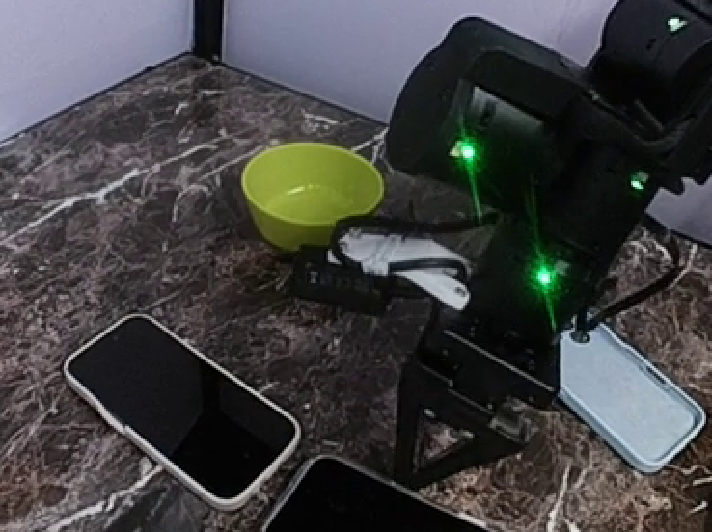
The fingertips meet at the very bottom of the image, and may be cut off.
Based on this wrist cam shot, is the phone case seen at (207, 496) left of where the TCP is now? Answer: yes
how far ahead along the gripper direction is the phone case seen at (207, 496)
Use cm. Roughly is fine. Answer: 16 centimeters
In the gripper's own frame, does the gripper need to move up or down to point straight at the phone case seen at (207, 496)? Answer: down
